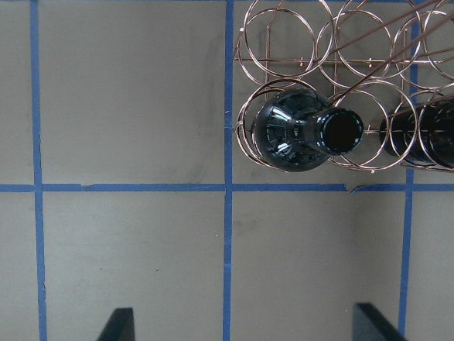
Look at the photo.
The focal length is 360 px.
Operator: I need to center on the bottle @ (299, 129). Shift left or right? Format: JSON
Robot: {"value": "right"}
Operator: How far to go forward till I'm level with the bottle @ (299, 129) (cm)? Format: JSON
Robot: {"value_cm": 11.0}
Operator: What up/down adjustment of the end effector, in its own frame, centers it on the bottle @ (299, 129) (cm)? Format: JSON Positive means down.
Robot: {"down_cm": -8.6}
